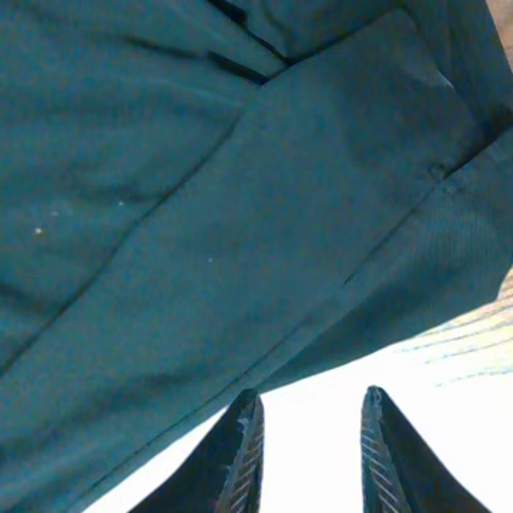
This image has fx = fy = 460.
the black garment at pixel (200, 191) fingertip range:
7 inches.
